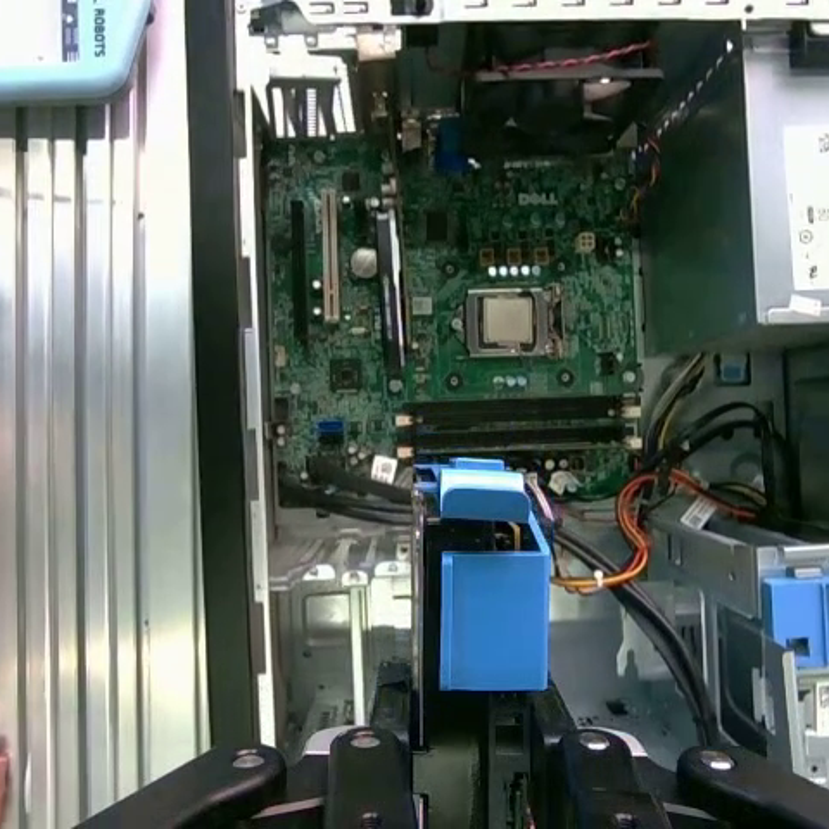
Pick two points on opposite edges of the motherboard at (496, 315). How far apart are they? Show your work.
Actual size ≈ 24.5 cm
Edge pixels: (270, 315), (636, 315)
Size in the image = 636 − 270 = 366 px
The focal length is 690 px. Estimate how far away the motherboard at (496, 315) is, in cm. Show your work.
Depth = focal length × actual size / size in the image = 690 × 24.5 / 366 = 46.2 cm
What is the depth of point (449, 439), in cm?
44.4
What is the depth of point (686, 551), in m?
0.392
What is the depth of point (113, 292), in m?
0.464
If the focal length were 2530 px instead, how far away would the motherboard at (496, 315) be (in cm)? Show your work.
Depth = focal length × actual size / size in the image = 2530 × 24.5 / 366 = 169.4 cm
